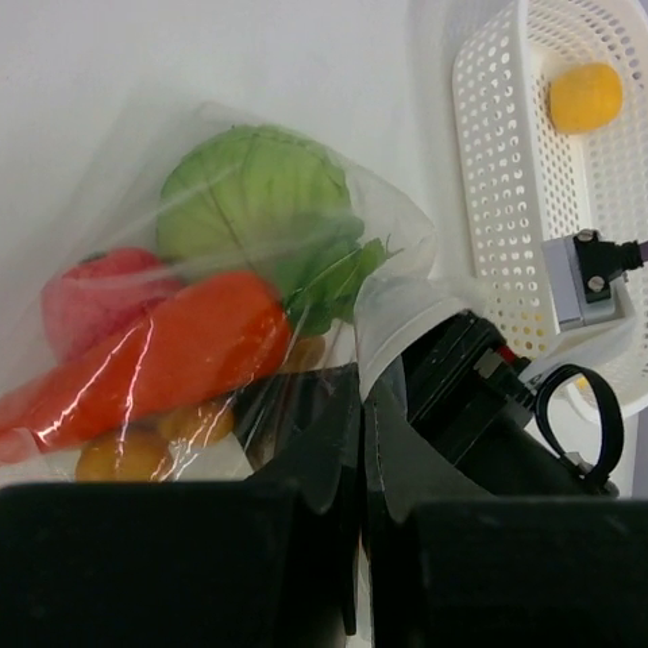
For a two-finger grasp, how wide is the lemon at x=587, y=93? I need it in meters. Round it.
0.06
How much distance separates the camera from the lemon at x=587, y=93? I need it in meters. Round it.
0.48
